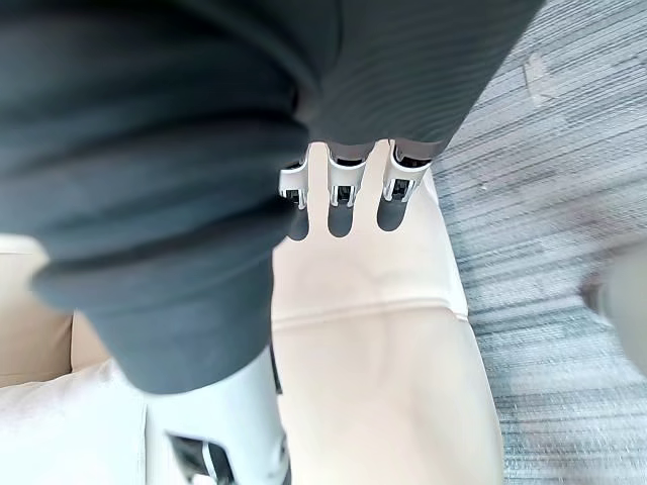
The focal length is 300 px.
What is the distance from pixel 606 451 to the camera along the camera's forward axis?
1.413ft

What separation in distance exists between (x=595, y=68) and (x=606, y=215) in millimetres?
260

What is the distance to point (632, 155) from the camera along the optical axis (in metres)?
0.460

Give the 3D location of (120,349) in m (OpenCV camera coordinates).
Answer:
(-0.037, 0.018, 0.057)

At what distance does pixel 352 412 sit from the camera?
0.220 metres

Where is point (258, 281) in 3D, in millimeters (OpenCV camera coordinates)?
(-12, 5, 63)

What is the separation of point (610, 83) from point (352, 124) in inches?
26.58

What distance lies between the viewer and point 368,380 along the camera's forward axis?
0.740 ft

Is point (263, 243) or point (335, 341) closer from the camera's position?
point (263, 243)

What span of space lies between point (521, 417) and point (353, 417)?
1.399ft

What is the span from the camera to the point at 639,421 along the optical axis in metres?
0.417

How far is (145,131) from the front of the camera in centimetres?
4.2

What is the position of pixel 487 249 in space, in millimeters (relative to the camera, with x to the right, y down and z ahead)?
(307, -11, 549)

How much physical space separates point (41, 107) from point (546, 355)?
0.622 meters

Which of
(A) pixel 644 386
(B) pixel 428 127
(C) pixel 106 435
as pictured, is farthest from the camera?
(A) pixel 644 386

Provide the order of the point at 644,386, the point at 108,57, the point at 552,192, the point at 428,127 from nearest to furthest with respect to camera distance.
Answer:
the point at 108,57 → the point at 428,127 → the point at 644,386 → the point at 552,192

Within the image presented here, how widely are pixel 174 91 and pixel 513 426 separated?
2.079ft

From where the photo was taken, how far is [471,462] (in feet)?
0.742

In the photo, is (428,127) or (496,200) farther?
(496,200)

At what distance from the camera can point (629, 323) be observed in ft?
1.434

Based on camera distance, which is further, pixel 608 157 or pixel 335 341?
pixel 608 157

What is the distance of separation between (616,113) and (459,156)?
9.23 inches

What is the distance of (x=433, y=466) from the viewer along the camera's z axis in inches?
8.33
